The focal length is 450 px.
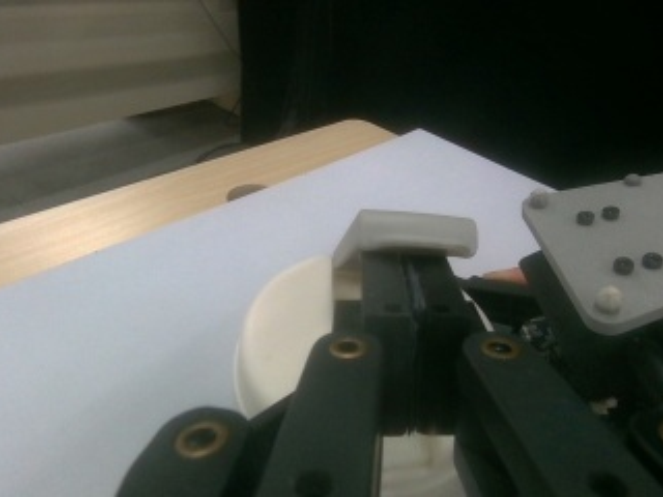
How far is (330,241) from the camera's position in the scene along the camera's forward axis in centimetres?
36.0

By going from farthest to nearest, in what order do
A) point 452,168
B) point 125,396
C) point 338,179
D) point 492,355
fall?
point 452,168 > point 338,179 > point 125,396 > point 492,355

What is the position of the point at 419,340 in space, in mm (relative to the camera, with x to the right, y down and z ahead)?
(16, 17, 80)

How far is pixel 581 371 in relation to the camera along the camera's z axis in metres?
0.12

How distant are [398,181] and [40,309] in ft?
1.04

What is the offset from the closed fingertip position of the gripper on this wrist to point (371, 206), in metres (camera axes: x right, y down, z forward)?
(0.021, -0.045, 0.298)

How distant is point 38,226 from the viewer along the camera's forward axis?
1.212ft

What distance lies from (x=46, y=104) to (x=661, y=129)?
145.8cm

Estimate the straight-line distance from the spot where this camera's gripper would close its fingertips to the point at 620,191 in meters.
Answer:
0.08

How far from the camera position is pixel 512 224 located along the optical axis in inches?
16.13

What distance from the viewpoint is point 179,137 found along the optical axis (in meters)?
1.88

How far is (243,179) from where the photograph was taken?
0.46m

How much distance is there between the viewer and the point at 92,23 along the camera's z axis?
1.26 metres

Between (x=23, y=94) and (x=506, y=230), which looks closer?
(x=506, y=230)

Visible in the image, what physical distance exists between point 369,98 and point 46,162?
1.22 m

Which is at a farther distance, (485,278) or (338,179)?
(338,179)

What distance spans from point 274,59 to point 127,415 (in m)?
1.33

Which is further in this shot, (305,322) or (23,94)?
(23,94)

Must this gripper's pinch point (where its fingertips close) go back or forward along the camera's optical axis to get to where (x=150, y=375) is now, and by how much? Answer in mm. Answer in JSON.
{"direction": "forward", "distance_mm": 135}

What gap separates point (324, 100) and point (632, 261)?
1271mm

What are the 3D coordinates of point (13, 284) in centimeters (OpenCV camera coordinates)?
(-19.9, 2.3, 28.9)

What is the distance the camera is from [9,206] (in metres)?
1.42

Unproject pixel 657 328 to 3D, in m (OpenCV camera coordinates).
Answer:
(0.079, 0.019, 0.104)

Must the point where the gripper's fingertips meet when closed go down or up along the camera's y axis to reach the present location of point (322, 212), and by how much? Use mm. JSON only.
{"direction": "up", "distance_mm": 38}

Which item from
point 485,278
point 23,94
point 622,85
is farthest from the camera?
point 23,94

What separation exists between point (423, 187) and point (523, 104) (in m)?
0.46

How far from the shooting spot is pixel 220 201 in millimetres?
424
